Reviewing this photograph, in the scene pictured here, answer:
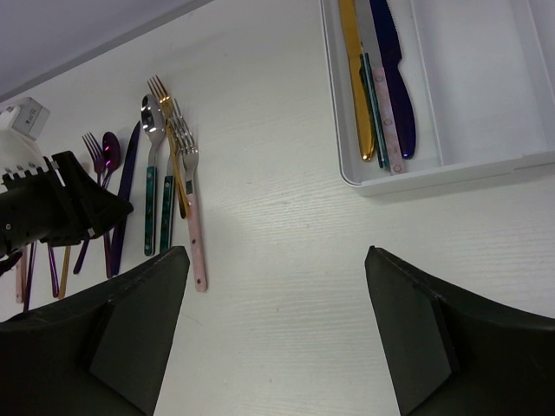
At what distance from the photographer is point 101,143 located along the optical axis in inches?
20.04

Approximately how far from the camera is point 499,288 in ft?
0.871

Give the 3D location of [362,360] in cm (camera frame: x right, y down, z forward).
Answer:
(7.8, 13.7, 30.0)

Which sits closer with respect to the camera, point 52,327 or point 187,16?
point 52,327

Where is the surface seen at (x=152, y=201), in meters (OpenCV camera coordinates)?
(-0.155, -0.006, 0.433)

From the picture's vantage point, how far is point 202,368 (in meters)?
0.370

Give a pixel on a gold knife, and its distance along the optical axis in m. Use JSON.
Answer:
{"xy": [355, 75], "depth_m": 0.342}

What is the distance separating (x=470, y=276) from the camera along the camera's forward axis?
276 millimetres

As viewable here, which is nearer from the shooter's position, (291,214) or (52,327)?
(52,327)

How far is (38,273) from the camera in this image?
0.523 metres

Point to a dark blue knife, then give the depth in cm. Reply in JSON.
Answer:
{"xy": [395, 78], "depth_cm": 32.3}

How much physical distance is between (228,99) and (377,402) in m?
0.357

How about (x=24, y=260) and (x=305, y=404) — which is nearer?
(x=305, y=404)

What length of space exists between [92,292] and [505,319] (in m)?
0.100

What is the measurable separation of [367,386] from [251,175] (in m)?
0.238

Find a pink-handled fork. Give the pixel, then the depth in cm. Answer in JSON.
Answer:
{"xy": [192, 217], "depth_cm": 40.1}

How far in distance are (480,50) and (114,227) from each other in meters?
0.462

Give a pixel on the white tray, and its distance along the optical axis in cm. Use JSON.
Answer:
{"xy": [434, 178], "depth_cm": 27.6}

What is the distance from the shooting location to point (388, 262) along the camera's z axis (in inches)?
4.70

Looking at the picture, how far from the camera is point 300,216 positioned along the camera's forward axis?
0.351 meters

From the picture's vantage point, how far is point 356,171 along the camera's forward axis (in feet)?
1.073
